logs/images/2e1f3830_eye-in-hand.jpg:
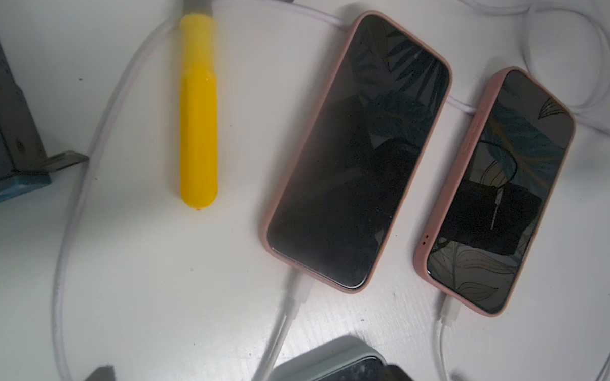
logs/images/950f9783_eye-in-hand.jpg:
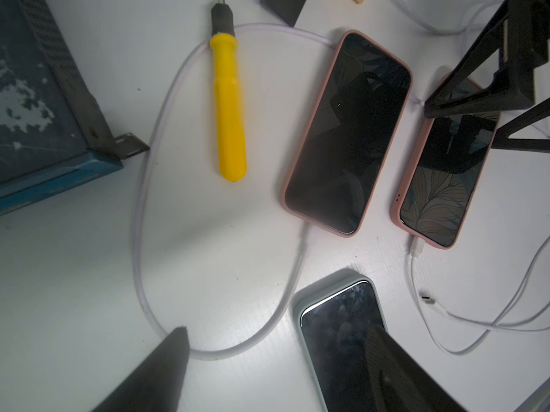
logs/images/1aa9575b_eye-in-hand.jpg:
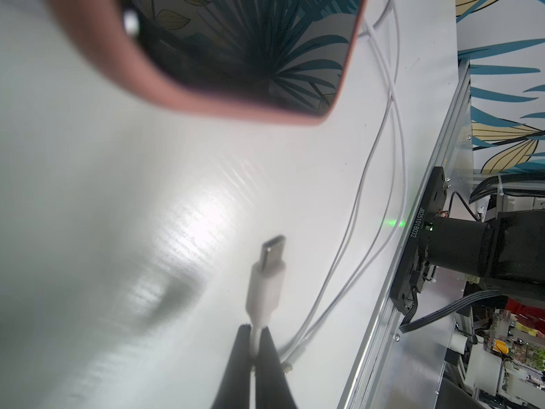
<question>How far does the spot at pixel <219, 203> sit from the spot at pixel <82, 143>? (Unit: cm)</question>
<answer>The spot at pixel <82, 143> and the spot at pixel <219, 203> sit about 5.6 cm from each other.</answer>
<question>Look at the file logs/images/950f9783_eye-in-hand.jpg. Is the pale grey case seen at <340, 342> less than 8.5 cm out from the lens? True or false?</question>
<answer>false</answer>
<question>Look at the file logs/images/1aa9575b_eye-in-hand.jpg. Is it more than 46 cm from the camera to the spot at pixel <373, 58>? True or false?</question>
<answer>false</answer>
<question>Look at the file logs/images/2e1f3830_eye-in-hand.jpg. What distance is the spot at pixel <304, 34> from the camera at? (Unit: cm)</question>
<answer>Seen from the camera, the spot at pixel <304, 34> lies at a depth of 20.8 cm.</answer>
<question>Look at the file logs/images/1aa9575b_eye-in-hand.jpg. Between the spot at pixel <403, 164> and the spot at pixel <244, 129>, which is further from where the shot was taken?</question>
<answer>Looking at the spot at pixel <244, 129> and the spot at pixel <403, 164>, the one further back is the spot at pixel <403, 164>.</answer>
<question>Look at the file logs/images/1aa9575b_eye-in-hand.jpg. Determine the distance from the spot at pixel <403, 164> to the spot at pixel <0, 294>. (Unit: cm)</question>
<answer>A straight line from the spot at pixel <403, 164> to the spot at pixel <0, 294> would be 30.9 cm long.</answer>
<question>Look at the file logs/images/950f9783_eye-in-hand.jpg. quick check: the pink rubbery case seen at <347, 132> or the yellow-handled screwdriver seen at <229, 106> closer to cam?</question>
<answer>Comparing the pink rubbery case seen at <347, 132> with the yellow-handled screwdriver seen at <229, 106>, the nearer to the camera is the yellow-handled screwdriver.</answer>
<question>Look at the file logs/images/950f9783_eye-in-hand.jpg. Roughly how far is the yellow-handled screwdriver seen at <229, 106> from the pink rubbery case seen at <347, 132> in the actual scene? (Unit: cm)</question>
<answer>The distance from the yellow-handled screwdriver seen at <229, 106> to the pink rubbery case seen at <347, 132> is 9.4 cm.</answer>
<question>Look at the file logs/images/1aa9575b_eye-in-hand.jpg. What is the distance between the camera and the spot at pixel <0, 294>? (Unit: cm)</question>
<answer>Relative to the camera, the spot at pixel <0, 294> sits at a depth of 5.9 cm.</answer>
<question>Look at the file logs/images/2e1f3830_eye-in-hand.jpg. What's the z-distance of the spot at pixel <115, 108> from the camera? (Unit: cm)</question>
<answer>Along the camera's viewing axis, the spot at pixel <115, 108> is 16.2 cm out.</answer>
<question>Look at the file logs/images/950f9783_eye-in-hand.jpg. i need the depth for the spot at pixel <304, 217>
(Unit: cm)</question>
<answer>The spot at pixel <304, 217> appears at a camera distance of 18.1 cm.</answer>
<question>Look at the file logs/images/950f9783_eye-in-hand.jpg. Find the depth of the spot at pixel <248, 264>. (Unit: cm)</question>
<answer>The range from the camera to the spot at pixel <248, 264> is 18.0 cm.</answer>
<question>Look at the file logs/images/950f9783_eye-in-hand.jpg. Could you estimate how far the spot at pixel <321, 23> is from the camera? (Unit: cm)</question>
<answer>By my estimate, the spot at pixel <321, 23> is 19.3 cm from the camera.</answer>
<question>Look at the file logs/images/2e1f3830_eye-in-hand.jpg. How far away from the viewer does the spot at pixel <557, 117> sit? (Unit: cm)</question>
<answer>In camera coordinates, the spot at pixel <557, 117> has a depth of 27.2 cm.</answer>
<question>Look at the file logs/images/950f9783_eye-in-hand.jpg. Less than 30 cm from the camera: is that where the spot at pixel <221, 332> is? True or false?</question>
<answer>true</answer>
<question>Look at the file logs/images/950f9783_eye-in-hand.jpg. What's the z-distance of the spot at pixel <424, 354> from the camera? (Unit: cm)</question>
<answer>The scene depth at the spot at pixel <424, 354> is 22.2 cm.</answer>
